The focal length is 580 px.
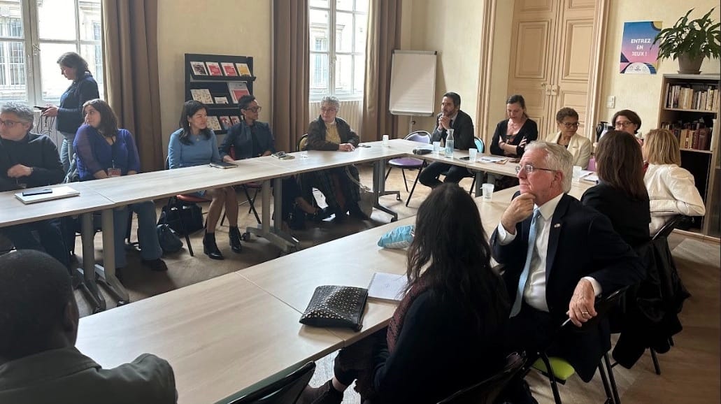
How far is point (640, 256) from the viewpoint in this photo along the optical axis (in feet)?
8.32

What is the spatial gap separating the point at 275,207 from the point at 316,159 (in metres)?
0.58

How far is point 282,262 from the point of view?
2465mm

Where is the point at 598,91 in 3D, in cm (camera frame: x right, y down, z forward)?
(256, -119, 628)

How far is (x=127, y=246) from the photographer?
452 cm

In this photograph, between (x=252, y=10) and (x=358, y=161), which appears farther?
(x=252, y=10)

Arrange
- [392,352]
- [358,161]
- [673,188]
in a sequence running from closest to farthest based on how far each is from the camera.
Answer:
[392,352] < [673,188] < [358,161]

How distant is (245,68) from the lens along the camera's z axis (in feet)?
20.9

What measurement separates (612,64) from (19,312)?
6.28 m

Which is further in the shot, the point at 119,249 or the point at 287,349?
the point at 119,249

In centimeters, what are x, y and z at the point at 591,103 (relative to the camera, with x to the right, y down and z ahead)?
(251, -107, 633)

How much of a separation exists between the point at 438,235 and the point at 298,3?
558 centimetres

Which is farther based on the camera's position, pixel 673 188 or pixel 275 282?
pixel 673 188

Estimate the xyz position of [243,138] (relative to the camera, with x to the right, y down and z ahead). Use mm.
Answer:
(-1061, -575, 5293)

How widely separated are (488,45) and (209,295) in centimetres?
609

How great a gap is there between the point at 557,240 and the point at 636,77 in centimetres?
460

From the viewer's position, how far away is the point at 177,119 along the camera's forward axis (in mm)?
6133

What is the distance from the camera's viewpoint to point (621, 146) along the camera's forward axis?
2.51 metres

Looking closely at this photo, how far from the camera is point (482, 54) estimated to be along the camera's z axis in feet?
24.1

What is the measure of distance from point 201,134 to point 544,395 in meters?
3.26

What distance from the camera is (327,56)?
759cm

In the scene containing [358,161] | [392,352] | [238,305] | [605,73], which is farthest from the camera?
[605,73]

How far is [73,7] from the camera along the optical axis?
17.6 ft
